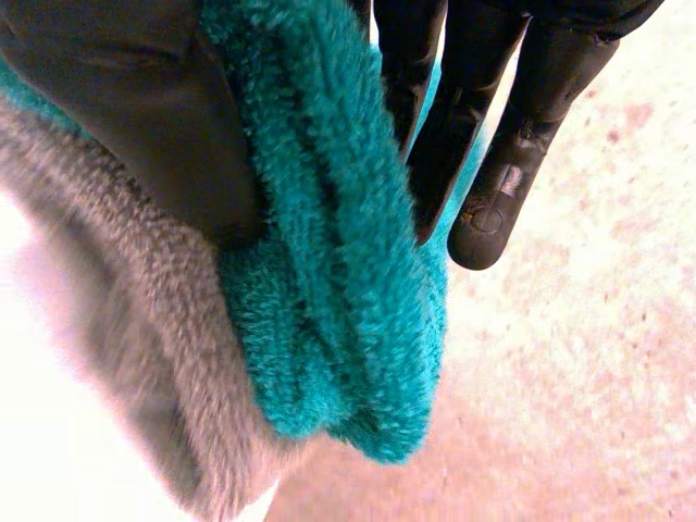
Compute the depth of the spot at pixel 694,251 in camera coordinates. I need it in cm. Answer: 48.9 centimetres.
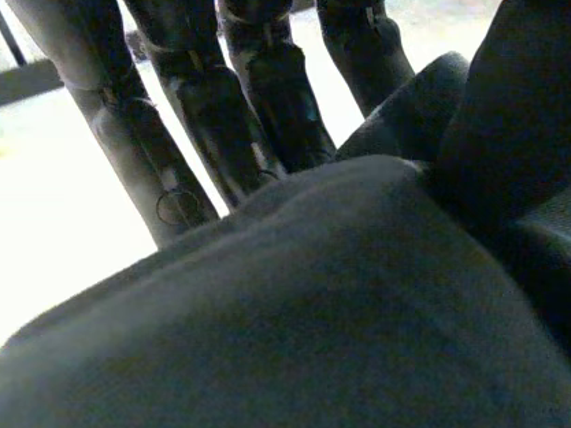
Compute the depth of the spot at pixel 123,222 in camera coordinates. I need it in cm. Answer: 111.6 centimetres.
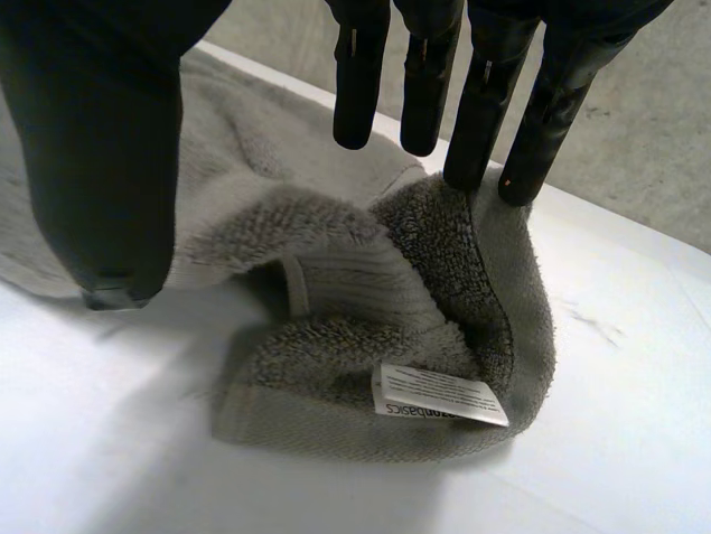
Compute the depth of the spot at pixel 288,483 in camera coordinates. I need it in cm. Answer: 13.2 centimetres.
